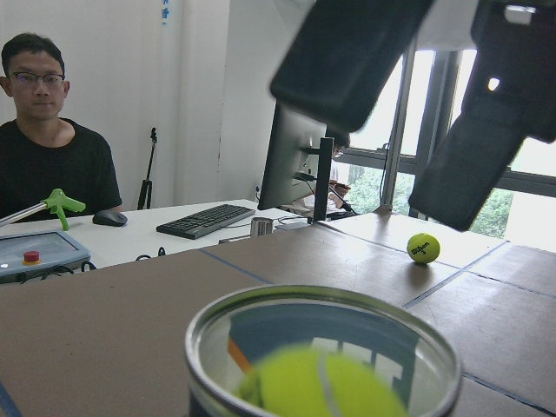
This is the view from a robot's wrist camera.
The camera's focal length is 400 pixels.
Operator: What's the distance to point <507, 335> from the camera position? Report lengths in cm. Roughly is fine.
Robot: 59 cm.
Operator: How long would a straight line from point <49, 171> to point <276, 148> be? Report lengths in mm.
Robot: 816 mm.
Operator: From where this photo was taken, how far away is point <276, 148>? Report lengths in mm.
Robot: 1059 mm.
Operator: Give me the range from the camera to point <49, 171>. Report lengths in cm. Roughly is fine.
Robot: 135 cm.
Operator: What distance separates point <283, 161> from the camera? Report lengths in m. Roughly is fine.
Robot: 1.13 m.
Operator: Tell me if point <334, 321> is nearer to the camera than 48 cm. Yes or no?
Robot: Yes.
